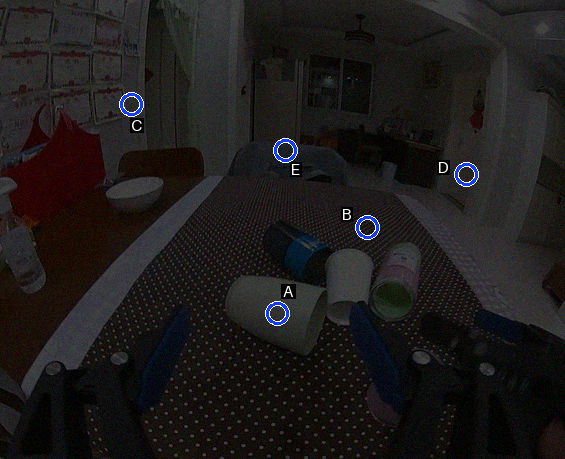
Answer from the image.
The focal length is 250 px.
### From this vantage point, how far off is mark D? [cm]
311.2

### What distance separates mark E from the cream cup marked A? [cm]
92.7

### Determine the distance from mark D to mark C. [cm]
424.0

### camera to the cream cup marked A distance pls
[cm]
24.5

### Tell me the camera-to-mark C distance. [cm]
118.3

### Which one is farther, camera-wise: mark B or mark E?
mark E

